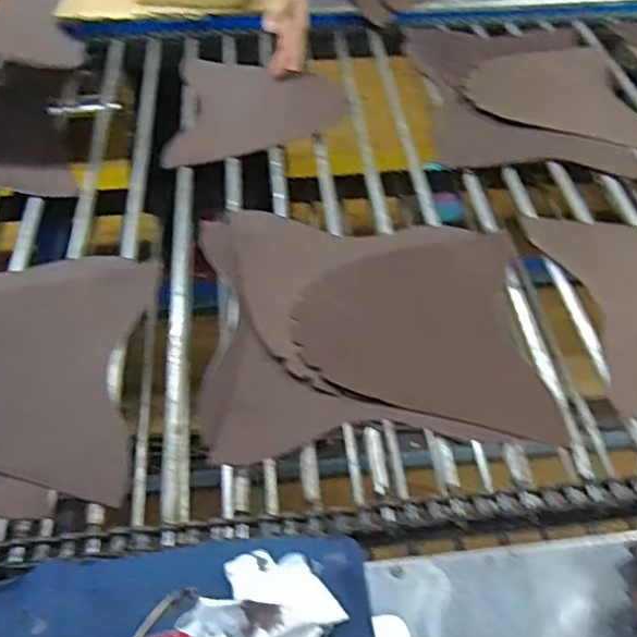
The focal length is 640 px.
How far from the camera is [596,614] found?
1.432 ft

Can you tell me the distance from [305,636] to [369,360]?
0.260m

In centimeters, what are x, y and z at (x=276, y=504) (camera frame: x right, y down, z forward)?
(-3.4, 14.9, 50.9)

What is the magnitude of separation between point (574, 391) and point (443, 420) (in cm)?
12.5

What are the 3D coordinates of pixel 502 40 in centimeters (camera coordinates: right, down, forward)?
(28.0, -42.1, 97.9)

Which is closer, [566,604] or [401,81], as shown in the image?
[566,604]

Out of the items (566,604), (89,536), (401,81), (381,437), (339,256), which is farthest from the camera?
(401,81)

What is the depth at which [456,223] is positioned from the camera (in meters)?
0.736

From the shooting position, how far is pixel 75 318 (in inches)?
25.48

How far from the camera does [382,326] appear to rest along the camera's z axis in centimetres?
62.6

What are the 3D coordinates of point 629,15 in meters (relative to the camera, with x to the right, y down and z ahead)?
(0.526, -0.511, 1.089)

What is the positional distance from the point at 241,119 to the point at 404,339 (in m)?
0.422

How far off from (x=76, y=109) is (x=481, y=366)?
0.604m

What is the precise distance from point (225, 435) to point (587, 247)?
1.448 ft

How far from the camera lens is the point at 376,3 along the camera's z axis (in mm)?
1058

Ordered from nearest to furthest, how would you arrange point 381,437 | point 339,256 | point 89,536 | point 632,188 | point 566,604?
point 566,604 → point 89,536 → point 381,437 → point 339,256 → point 632,188

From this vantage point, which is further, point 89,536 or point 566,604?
point 89,536

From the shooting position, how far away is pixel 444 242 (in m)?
0.705

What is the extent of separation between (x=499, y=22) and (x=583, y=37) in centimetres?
13.4

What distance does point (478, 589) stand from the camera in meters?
0.452

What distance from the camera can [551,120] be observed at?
85.5 centimetres

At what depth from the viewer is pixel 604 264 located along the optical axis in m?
0.682

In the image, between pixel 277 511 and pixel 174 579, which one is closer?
pixel 174 579
